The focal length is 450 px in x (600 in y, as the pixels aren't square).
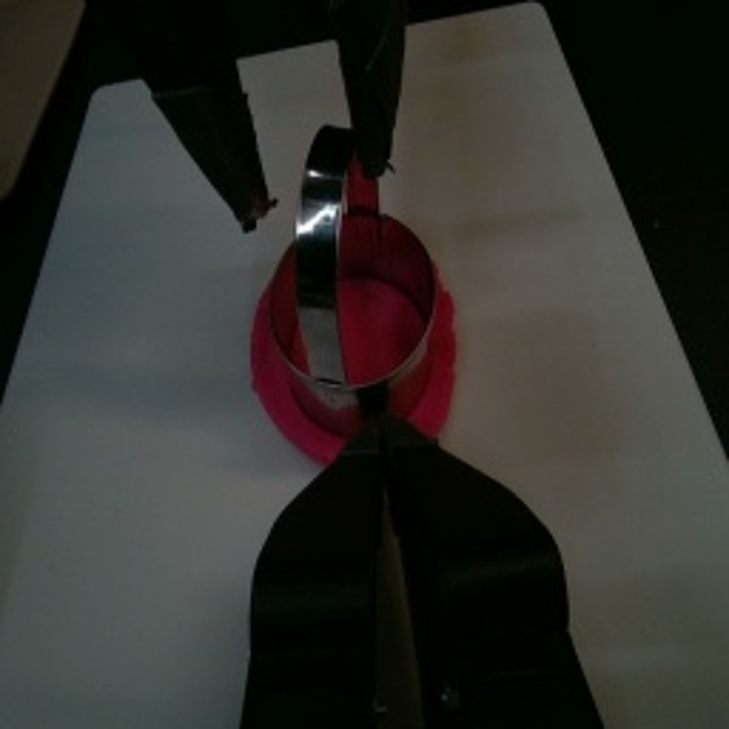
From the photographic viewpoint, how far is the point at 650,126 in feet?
0.603

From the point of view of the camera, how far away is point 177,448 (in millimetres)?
154

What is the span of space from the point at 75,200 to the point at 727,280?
27.0cm

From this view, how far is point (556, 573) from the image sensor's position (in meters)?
0.072

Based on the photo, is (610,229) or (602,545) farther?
(610,229)

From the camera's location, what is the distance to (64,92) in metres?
0.241

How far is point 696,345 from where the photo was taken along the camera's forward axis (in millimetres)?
146

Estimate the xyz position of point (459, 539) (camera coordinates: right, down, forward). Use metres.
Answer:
(0.016, 0.022, 0.077)

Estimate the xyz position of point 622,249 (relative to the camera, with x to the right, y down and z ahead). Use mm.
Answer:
(95, -32, 163)

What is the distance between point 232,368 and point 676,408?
0.490 feet

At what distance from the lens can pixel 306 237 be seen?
0.320 ft

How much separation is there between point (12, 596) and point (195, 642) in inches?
2.52

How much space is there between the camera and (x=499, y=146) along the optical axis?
7.41 inches

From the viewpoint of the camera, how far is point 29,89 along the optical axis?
24.0 cm

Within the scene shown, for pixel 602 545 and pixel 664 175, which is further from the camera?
pixel 664 175

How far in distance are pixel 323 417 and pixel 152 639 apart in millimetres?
72

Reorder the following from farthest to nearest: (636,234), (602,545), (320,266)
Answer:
(636,234) → (602,545) → (320,266)

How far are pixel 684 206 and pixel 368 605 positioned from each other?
0.563 feet

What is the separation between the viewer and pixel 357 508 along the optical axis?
8.9 centimetres

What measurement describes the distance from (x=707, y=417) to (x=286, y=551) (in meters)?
0.135

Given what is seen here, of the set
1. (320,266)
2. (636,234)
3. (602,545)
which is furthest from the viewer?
(636,234)

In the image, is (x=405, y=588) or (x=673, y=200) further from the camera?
(x=673, y=200)

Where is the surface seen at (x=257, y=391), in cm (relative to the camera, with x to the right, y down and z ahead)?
(-3.4, 0.6, 14.3)
